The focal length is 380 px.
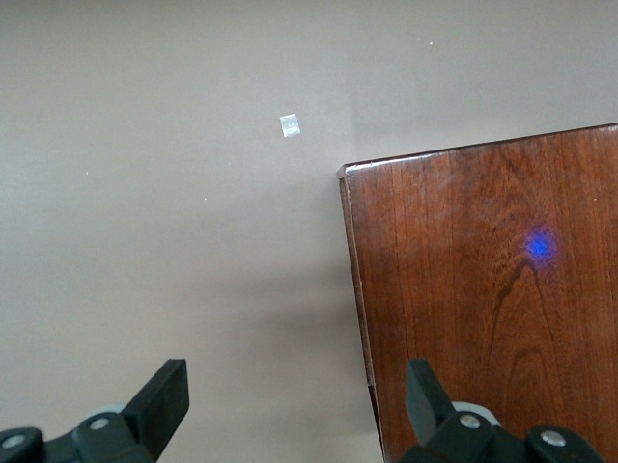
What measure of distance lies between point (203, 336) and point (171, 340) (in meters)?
0.052

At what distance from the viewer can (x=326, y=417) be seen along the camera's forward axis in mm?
595

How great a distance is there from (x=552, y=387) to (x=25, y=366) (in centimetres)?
73.8

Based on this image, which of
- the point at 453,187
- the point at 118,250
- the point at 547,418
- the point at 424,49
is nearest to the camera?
the point at 453,187

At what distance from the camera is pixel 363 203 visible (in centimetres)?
34.6

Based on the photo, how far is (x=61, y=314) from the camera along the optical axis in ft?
1.920

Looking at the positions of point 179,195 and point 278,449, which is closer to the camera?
point 179,195

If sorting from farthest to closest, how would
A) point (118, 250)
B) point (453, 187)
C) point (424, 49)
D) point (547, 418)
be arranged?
point (118, 250), point (424, 49), point (547, 418), point (453, 187)

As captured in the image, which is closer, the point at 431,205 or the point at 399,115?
the point at 431,205

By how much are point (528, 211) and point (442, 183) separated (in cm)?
8.5

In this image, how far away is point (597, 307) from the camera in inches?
13.94

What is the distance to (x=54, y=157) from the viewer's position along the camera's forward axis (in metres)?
0.554

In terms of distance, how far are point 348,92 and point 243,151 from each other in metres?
0.173

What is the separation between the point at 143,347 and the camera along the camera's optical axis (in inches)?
23.18

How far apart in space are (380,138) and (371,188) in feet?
0.733

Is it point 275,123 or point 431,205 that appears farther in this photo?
point 275,123

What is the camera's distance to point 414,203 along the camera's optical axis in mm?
345

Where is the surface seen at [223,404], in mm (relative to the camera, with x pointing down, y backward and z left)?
(271, -597, 142)

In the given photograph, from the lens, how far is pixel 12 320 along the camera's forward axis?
1.931ft

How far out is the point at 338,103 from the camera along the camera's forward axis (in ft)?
1.758

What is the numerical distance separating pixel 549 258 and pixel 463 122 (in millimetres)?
263

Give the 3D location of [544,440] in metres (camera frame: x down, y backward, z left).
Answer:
(0.053, -0.095, -0.060)

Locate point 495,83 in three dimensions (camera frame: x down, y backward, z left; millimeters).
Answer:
(-217, -528, -261)
